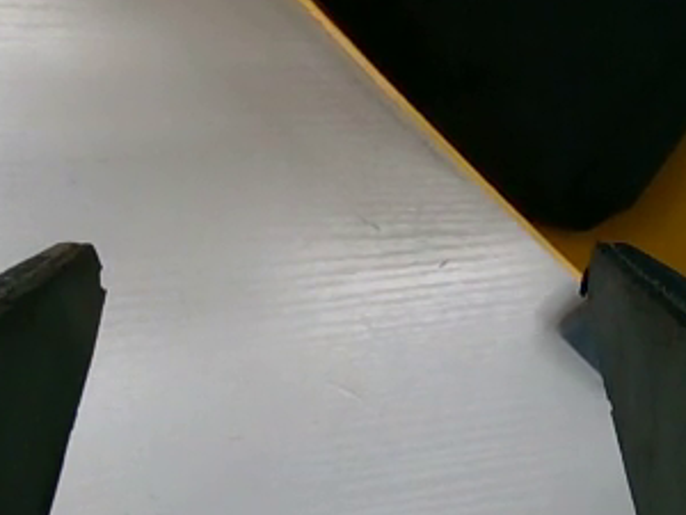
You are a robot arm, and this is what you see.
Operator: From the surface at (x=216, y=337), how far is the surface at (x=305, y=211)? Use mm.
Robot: 52 millimeters
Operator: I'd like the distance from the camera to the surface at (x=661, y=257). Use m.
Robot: 0.263 meters
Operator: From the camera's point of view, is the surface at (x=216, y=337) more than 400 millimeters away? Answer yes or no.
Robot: No
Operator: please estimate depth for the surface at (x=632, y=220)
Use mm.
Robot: 279 millimeters
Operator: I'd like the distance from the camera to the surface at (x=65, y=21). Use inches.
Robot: 10.5 inches
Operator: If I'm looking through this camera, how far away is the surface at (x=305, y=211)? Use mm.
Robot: 303 millimeters
